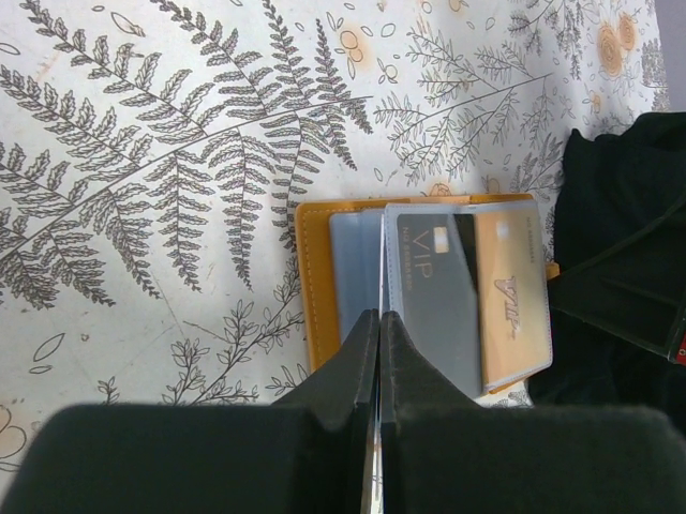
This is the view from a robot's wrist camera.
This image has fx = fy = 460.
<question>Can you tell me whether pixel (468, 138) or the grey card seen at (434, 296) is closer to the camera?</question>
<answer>the grey card seen at (434, 296)</answer>
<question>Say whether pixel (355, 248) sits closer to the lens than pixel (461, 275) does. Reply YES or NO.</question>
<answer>YES</answer>
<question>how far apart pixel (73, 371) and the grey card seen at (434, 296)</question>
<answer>approx. 13.2 centimetres</answer>
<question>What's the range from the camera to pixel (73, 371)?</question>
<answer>approx. 13.7 centimetres</answer>
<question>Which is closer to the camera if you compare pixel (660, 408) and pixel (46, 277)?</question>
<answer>pixel (46, 277)</answer>
